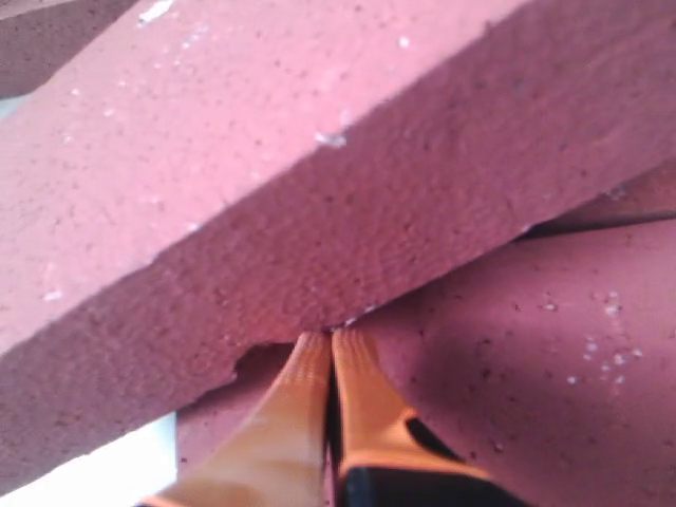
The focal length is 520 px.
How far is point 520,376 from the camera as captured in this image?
0.137m

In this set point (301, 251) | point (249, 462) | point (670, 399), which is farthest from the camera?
point (670, 399)

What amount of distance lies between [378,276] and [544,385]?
6.1 centimetres

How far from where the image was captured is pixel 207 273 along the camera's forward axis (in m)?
0.092

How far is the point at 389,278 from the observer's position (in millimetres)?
108

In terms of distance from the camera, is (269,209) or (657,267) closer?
(269,209)

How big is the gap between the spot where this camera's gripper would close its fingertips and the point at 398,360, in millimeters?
30

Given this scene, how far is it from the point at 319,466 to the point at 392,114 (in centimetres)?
4.9

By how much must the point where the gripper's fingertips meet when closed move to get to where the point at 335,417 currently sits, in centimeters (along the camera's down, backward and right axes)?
(0.2, 2.5, 0.0)

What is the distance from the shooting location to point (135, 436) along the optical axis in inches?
6.16

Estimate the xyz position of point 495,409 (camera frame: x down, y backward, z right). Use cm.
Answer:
(4.6, -13.6, 4.1)

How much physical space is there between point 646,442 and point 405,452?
8.9 cm

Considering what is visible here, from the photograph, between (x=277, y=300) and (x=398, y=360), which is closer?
(x=277, y=300)

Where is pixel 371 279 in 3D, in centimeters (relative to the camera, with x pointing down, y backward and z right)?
(1.0, -10.7, 0.7)

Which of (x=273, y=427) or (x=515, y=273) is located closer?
(x=273, y=427)

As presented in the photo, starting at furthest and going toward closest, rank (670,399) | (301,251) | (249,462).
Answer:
(670,399), (301,251), (249,462)

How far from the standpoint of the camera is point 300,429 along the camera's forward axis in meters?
0.077

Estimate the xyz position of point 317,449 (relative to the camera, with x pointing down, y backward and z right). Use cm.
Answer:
(3.0, -7.2, -0.3)

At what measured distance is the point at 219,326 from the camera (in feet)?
0.351

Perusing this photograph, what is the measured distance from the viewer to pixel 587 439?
0.428 feet

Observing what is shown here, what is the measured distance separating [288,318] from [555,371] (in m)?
0.073

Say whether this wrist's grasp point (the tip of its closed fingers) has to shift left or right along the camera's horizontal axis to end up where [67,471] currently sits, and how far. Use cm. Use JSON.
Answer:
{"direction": "left", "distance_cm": 8.1}

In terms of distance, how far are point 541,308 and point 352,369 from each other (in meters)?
0.068

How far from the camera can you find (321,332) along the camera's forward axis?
11.5 cm

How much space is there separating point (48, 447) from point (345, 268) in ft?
0.300

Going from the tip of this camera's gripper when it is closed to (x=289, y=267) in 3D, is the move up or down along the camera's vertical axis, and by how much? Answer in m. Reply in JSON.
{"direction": "up", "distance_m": 0.025}

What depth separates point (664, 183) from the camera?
0.464ft
